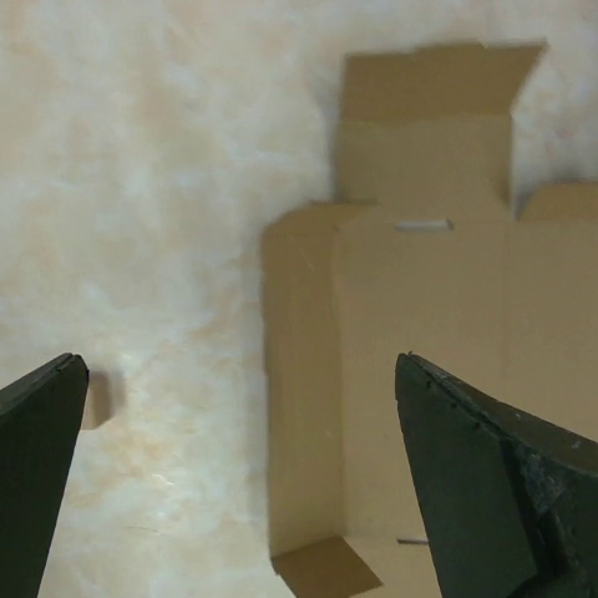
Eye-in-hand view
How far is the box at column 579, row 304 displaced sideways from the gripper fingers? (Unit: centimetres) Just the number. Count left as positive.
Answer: -17.9
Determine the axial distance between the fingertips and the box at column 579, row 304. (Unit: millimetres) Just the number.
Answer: 98
